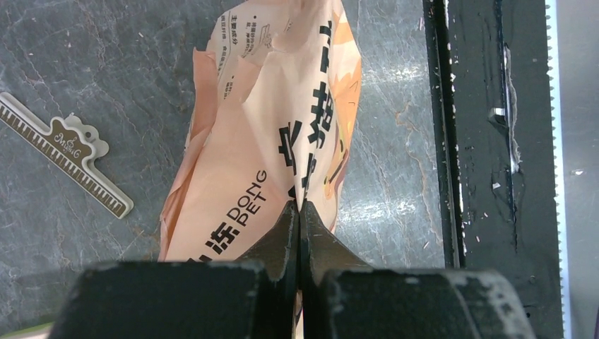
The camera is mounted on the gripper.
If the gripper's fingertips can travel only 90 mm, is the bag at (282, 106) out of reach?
no
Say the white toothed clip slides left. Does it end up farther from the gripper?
yes
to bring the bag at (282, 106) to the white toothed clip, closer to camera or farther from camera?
farther
